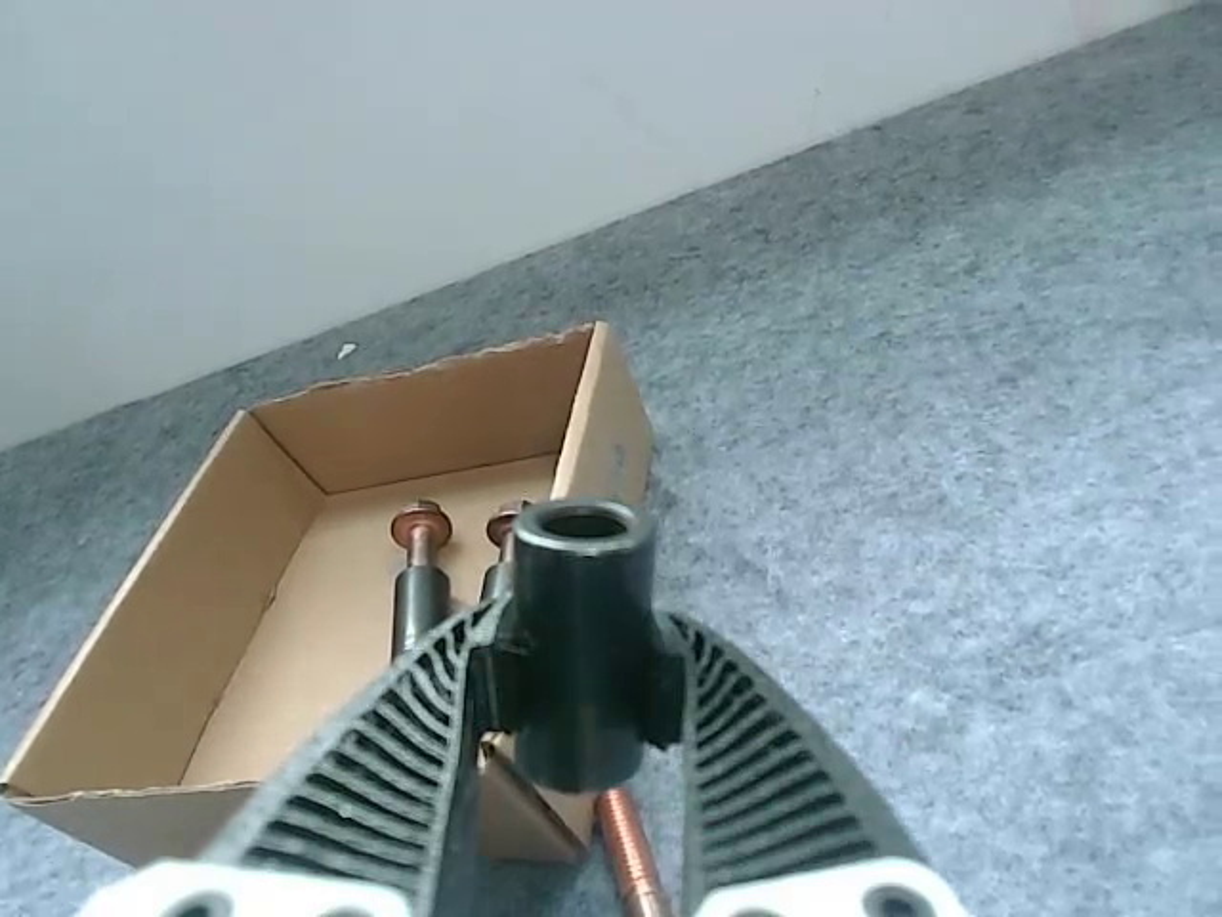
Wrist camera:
Is the copper bolt at (422, 530) more than 3.7 cm in width?
1) Yes 2) No
2
how far away is the copper bolt at (422, 530) from the cardboard box at (249, 621)
1) 2 cm 2) 5 cm 3) 8 cm 4) 3 cm
3
Distance of the cardboard box at (249, 621) from the lens?
1) 62 cm 2) 31 cm
2
